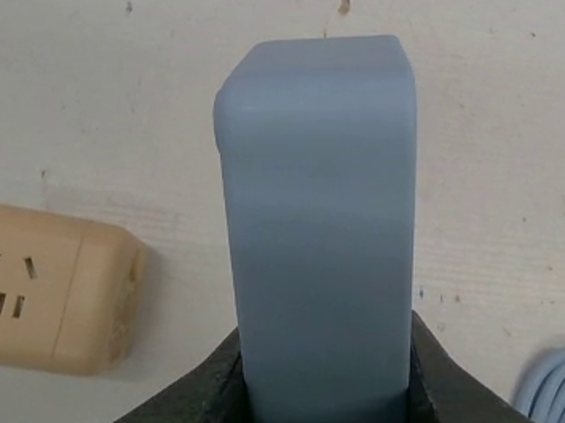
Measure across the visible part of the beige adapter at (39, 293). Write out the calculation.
Real span ≈ 5.4 cm
Endpoints: (27, 366), (53, 215)
Apparent span = √((53 − 27)² + (366 − 215)²) = 153 px
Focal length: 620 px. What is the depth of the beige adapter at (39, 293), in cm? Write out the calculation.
Distance = focal length × real span / apparent span = 620 × 5.4 / 153 = 21.9 cm
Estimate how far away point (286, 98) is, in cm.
8.1
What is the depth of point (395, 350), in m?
0.095
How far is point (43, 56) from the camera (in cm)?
29.0
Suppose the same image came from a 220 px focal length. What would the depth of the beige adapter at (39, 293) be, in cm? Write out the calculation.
Distance = focal length × real span / apparent span = 220 × 5.4 / 153 = 7.8 cm
